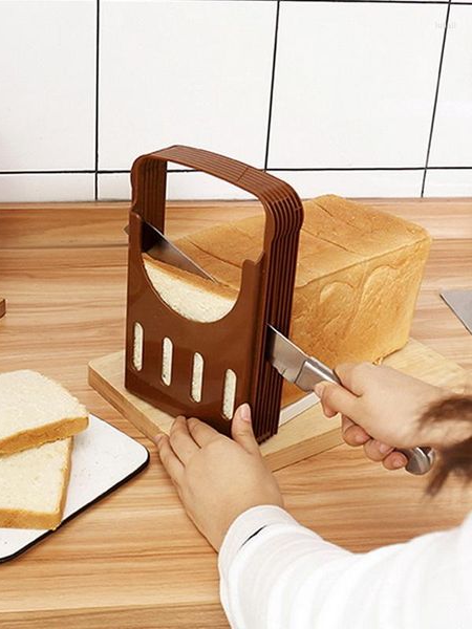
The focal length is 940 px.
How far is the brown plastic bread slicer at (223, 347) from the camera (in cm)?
91.5
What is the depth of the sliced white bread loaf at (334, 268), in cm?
102.1
